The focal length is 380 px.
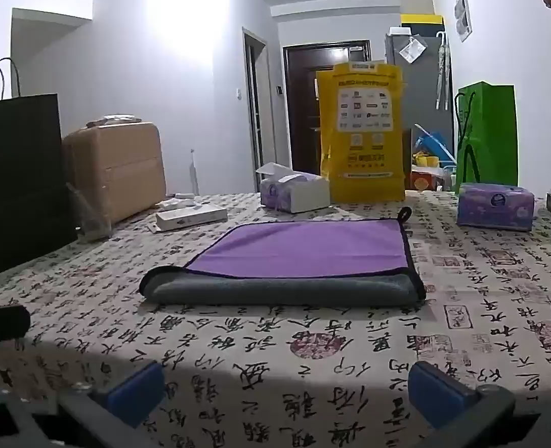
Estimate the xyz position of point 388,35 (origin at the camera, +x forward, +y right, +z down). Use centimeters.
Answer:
(295.6, 97.1, -171.5)

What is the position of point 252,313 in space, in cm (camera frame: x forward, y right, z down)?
(34.7, -2.2, 8.3)

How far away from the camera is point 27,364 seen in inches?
12.78

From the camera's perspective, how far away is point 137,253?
1.904 ft

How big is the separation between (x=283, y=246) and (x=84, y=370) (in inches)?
12.29

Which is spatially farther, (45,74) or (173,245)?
(45,74)

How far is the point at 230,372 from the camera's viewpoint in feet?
0.833

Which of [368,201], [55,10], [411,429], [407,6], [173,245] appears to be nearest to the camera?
[411,429]

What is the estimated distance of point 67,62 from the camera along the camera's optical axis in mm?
3291

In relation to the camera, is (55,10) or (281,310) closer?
(281,310)

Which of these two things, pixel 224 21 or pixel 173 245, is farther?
pixel 224 21

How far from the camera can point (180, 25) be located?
2958 millimetres

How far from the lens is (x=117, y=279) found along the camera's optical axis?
0.466m

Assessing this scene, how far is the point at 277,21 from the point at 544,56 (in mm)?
4395

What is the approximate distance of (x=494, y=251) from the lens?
1.475 feet

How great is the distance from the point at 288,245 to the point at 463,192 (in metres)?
0.300

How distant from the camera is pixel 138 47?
10.127 feet

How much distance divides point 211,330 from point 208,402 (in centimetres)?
7.3

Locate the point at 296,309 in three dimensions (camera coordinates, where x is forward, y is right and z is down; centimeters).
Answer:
(34.5, 1.9, 7.9)

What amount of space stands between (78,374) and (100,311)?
86 mm

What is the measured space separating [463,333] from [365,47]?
5009mm

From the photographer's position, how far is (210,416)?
0.856 ft

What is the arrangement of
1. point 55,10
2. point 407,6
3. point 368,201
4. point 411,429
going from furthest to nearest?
point 407,6 > point 55,10 > point 368,201 > point 411,429
